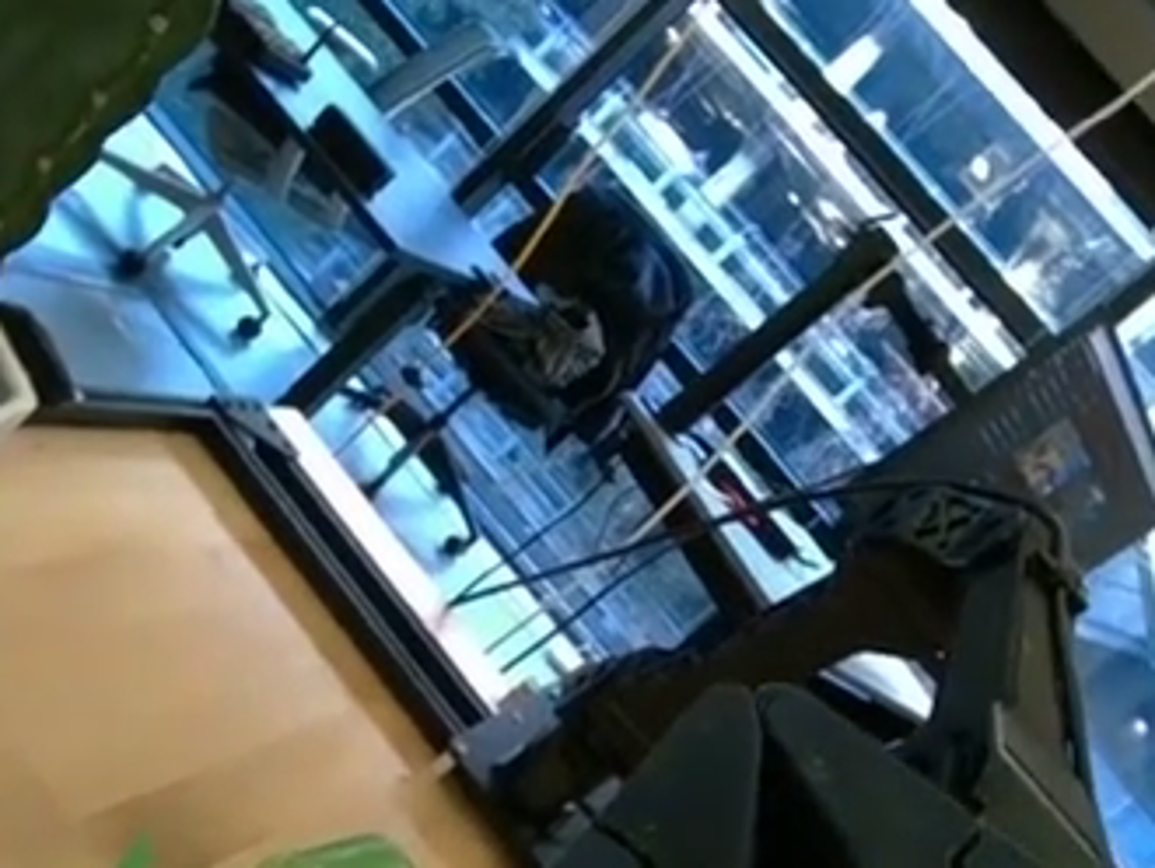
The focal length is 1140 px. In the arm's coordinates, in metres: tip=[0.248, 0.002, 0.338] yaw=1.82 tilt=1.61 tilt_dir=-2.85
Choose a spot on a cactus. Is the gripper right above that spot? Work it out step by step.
Cactus: at (1, 106)
Where the gripper would land: below the picture
Error right in the picture ≈ -0.200 m
Error up in the picture ≈ 0.288 m
Picture right, in the arm's axes = (cos(yaw), sin(yaw)) = (cos(1.82), sin(1.82)) = (-0.247, 0.969)
Picture up, in the arm's axes = (-sin(yaw), cos(yaw)) = (-0.969, -0.247)
Move = error right × picture right + error up × picture up = -0.200 × (-0.247, 0.969) + 0.288 × (-0.969, -0.247) = (-0.230, -0.265) m
New position = tip + move = (0.248, 0.002) + (-0.230, -0.265) = (0.018, -0.263) m
Length of the move = √((-0.230)² + (-0.265)²) = 0.351 m
Lined up (within 0.02 m)? 0.351 ≥ 0.02, so no
